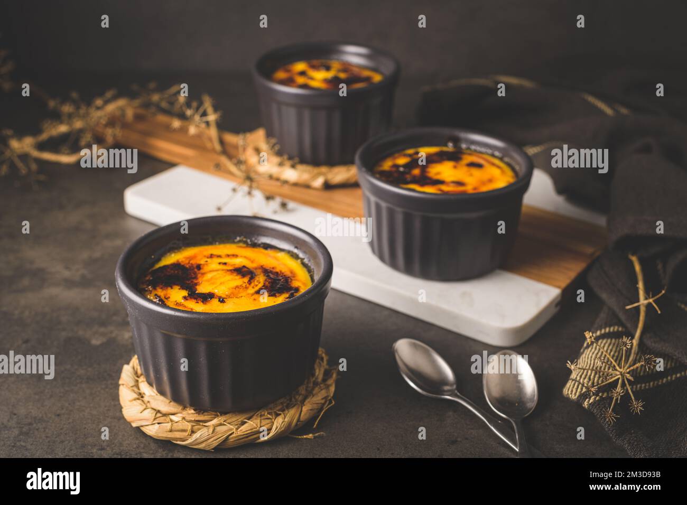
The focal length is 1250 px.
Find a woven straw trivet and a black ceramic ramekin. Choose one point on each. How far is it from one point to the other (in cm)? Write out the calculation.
Woven straw trivet: at (224, 424), depth ≈ 57.0 cm
Black ceramic ramekin: at (226, 337), depth ≈ 54.4 cm
Difference in the image plane ≈ 4.2 cm
Depth difference = 57.0 − 54.4 = 2.6 cm
Straight-line distance = √(difference in the image plane² + depth difference²) = √(4.2² + 2.6²) = 4.9 cm
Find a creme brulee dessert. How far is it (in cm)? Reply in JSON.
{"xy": [224, 278], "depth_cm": 58.8}
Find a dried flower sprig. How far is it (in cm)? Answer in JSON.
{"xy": [627, 356], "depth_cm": 63.5}
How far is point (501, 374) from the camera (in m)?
0.61
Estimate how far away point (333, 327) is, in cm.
66.9
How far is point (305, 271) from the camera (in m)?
0.60
